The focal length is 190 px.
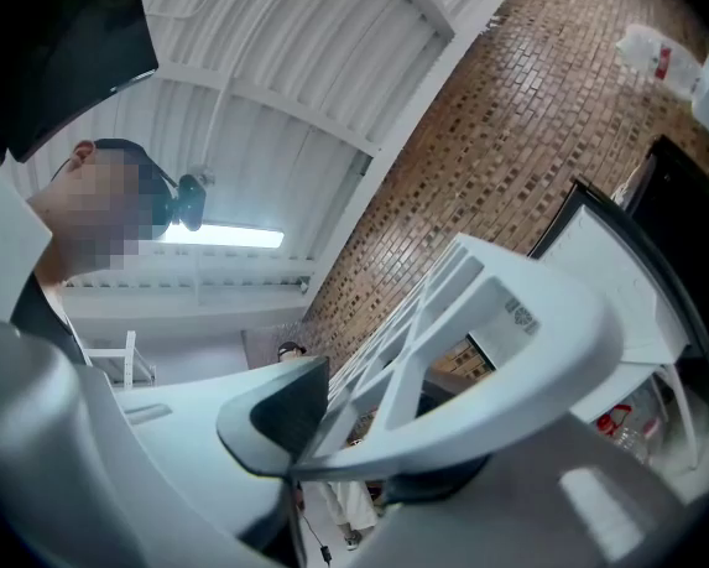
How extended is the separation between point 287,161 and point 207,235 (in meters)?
0.892

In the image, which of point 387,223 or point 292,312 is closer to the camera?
point 387,223

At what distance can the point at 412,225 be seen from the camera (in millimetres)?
1284

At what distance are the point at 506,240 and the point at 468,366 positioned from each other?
785mm

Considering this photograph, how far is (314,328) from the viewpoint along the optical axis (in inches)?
92.46

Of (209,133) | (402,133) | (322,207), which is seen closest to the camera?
(209,133)

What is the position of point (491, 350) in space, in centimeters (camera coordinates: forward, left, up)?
(70.4, -60.4, -30.5)

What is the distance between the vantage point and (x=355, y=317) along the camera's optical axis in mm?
1773

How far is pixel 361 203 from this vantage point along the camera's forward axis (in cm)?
165.6

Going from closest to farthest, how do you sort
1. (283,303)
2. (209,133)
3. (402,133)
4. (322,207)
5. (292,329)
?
(209,133), (402,133), (322,207), (283,303), (292,329)

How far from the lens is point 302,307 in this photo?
2448 mm

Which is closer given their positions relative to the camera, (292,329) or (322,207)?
(322,207)

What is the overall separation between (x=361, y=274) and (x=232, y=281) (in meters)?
1.559

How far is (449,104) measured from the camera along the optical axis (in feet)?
3.060

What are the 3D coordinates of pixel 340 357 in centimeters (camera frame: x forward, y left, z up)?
(197.3, 14.7, -79.1)

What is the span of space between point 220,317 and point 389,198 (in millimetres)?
2126

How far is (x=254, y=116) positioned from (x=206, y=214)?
91.7 centimetres

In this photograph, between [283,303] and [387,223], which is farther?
[283,303]

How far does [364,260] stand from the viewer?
1.662m

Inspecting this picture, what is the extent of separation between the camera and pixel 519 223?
2.566 feet

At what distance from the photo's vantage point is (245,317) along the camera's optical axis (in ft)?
6.739

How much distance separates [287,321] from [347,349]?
1084 mm

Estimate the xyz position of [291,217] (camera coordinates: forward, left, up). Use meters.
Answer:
(1.815, 0.656, 0.685)
